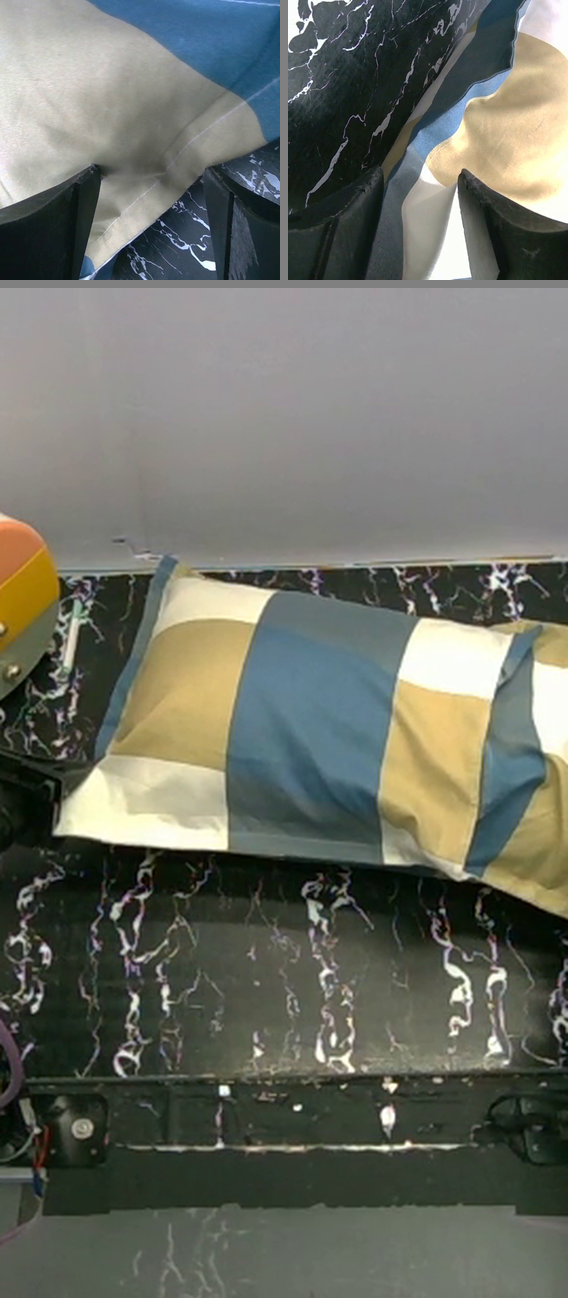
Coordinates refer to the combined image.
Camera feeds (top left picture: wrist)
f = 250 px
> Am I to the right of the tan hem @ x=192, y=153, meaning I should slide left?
No.
